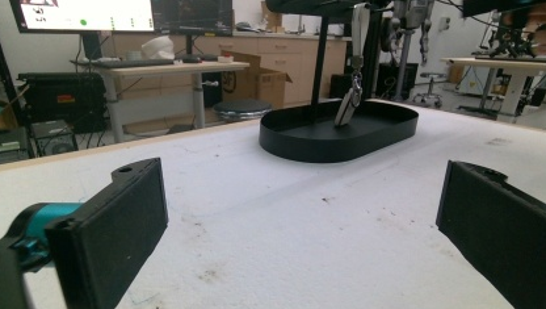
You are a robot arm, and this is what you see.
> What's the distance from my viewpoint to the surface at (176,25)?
It's roughly 173cm from the lens.
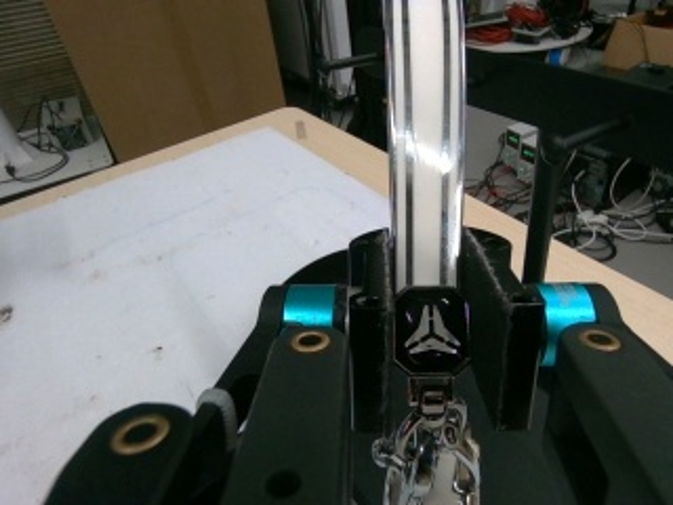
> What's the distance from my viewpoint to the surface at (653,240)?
It's roughly 138cm from the lens.
